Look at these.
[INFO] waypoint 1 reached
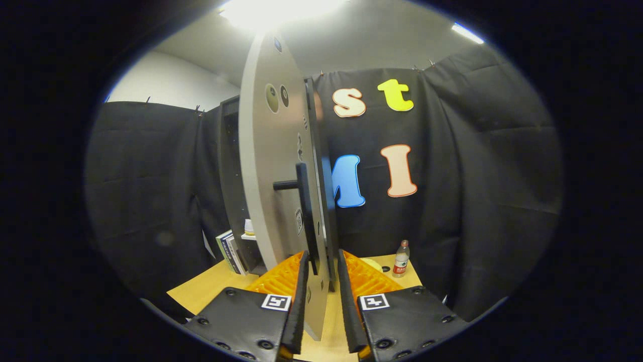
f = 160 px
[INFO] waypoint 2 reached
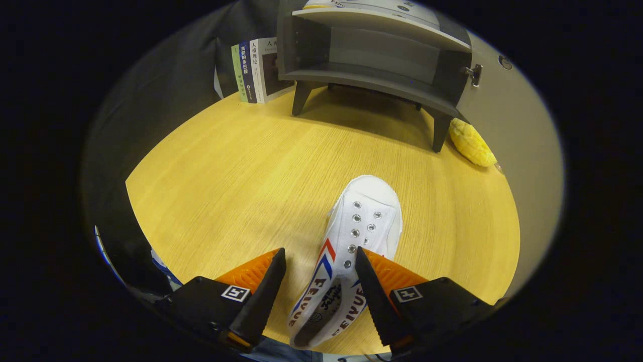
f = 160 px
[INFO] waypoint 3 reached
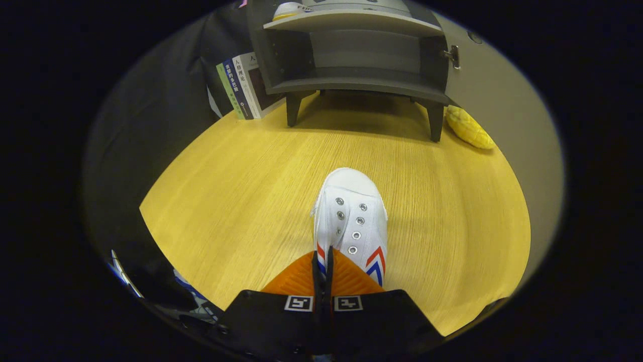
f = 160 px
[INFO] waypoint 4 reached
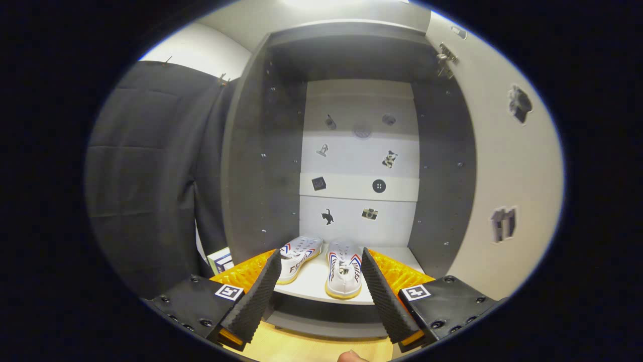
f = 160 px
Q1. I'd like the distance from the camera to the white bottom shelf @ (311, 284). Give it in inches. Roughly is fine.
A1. The white bottom shelf @ (311, 284) lies at roughly 10 inches from the camera.

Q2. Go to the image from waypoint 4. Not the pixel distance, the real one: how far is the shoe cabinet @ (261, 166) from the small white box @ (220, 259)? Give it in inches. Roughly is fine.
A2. Taking depth into account, the shoe cabinet @ (261, 166) and the small white box @ (220, 259) are 15 inches apart.

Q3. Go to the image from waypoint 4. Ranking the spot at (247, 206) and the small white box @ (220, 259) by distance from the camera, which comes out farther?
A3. Of the spot at (247, 206) and the small white box @ (220, 259), the one farther from the camera is the small white box @ (220, 259).

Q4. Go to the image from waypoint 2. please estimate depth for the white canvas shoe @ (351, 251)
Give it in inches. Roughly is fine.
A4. Relative to the camera, the white canvas shoe @ (351, 251) sits at a depth of 6 inches.

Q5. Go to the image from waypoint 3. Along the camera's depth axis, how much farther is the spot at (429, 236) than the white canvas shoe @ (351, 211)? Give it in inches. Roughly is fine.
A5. The spot at (429, 236) is farther from the camera than the white canvas shoe @ (351, 211) by 1 inch.

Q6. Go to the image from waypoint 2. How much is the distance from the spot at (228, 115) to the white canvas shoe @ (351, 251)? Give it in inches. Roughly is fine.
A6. Taking depth into account, the spot at (228, 115) and the white canvas shoe @ (351, 251) are 19 inches apart.

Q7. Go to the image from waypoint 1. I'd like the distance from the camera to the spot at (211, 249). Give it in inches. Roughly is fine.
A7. Seen from the camera, the spot at (211, 249) lies at a depth of 40 inches.

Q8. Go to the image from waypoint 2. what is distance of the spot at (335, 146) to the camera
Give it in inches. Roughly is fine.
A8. The spot at (335, 146) sits 11 inches from the camera.

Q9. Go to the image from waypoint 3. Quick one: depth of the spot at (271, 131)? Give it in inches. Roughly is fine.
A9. Relative to the camera, the spot at (271, 131) sits at a depth of 14 inches.

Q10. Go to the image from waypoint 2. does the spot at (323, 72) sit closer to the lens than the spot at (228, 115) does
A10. yes

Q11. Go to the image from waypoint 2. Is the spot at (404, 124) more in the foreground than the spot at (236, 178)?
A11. no

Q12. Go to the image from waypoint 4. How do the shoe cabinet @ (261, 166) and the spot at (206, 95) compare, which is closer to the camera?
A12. Weighing the shoe cabinet @ (261, 166) against the spot at (206, 95) for camera distance, the nearer is the shoe cabinet @ (261, 166).

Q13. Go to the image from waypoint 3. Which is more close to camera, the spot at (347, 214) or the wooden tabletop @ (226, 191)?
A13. In the comparison between the spot at (347, 214) and the wooden tabletop @ (226, 191), the closer to the camera is the spot at (347, 214).

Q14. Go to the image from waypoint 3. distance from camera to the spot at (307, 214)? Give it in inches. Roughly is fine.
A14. The camera's distance to the spot at (307, 214) comes out to 9 inches.

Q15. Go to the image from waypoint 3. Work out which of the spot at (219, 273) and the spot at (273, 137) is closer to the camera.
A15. For the spot at (219, 273) versus the spot at (273, 137), closer to the camera is the spot at (219, 273).

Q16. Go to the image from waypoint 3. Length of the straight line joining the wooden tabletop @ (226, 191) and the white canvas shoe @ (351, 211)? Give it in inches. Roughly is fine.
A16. As the crow flies, the wooden tabletop @ (226, 191) to the white canvas shoe @ (351, 211) is 10 inches.

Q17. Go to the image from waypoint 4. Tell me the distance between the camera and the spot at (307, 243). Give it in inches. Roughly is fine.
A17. From where the picture was taken, the spot at (307, 243) is about 15 inches away.

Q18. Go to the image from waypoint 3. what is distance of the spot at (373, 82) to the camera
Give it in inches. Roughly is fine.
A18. Measured from the camera, the spot at (373, 82) is 8 inches away.

